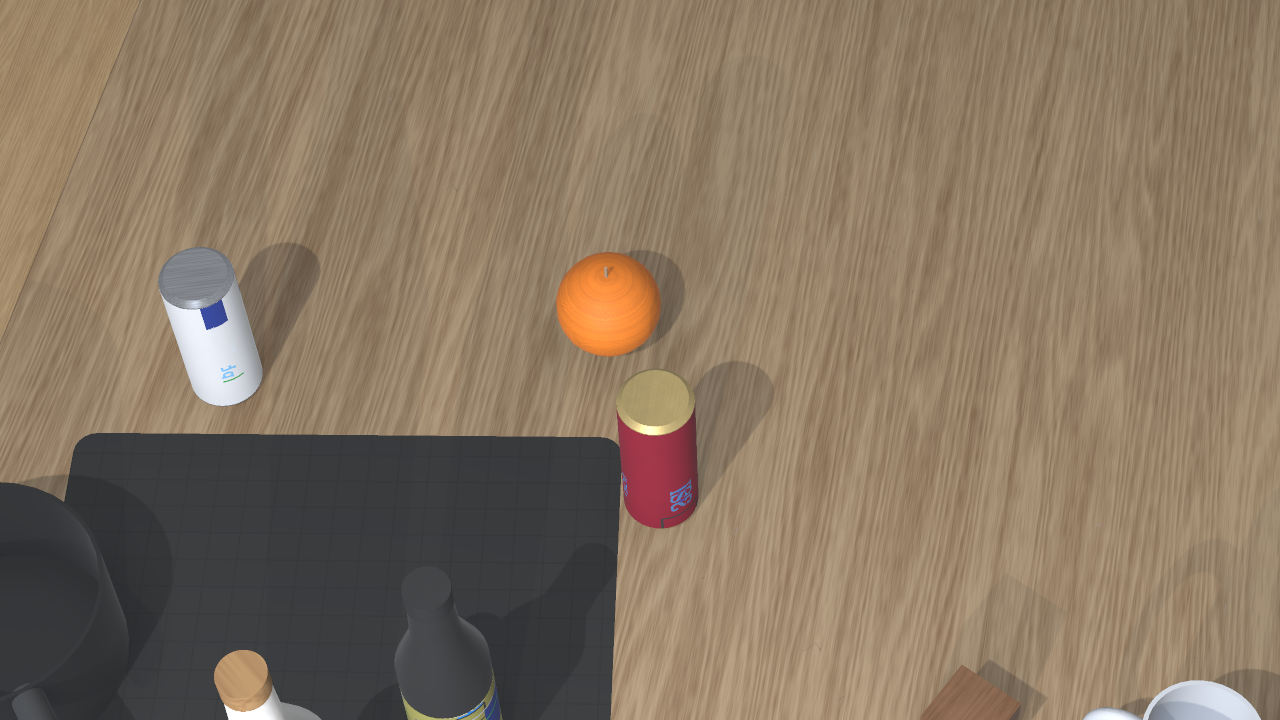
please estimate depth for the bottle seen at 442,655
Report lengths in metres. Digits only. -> 1.56
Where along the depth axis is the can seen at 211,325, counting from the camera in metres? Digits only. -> 1.79
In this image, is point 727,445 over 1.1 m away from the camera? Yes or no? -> yes
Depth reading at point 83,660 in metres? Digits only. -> 1.68
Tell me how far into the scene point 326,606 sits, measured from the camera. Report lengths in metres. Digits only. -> 1.78
